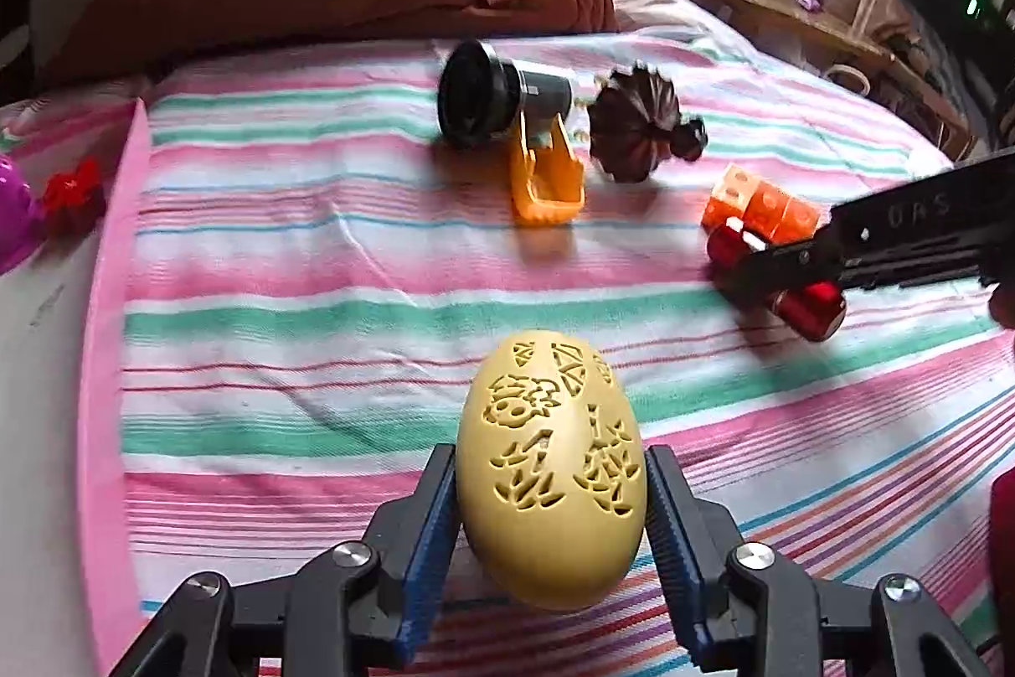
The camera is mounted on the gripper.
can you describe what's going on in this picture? a gripper is holding an egg-shaped object with patterns cut into it, above a striped cloth. further back there are a few small items, including a black cylindrical thing, an orange piece, a dark ridged object and some orange blocks. a pink-edged surface runs along the left, and a dark arm-like part reaches in from the right.
how wide the yellow carved egg at (548, 478) is? Give it in cm. Best guess: 4.0 cm.
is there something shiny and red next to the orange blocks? yes, there's a shiny red object right by the orange blocks.
Need depth of the striped bed sheet at (295, 254) from the camera. Give it in cm. Depth: 18.0 cm.
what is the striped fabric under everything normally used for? covering a bed or table
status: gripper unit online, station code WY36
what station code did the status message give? the station code is WY36.
